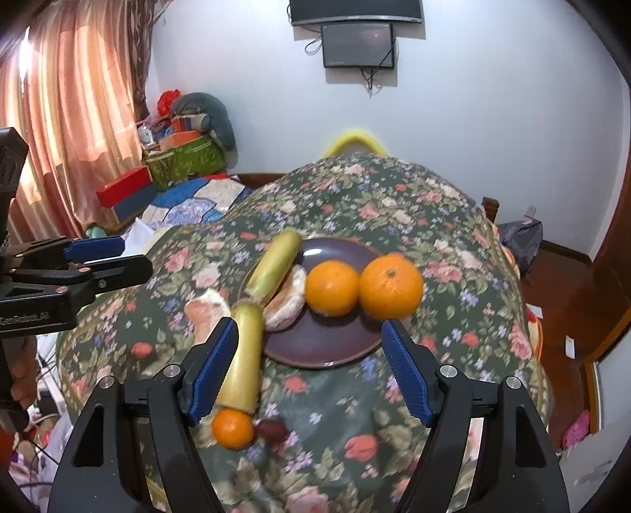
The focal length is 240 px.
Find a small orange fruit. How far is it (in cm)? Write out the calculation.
Position in the image: (331, 291)
Endpoints: (330, 316), (333, 260)
Span in pixels = sqrt((333 - 330)**2 + (316 - 260)**2) = 56 px
Physical span ~ 6.1 cm
Distance from the camera = focal length * physical span / span in pixels = 240 * 6.1 / 56 = 26.1 cm
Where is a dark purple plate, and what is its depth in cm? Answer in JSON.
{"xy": [314, 342], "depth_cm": 25.0}
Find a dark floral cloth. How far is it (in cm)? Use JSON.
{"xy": [351, 449], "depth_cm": 15.7}
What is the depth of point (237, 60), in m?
1.168
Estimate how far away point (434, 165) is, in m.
1.244
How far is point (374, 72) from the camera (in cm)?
101.2
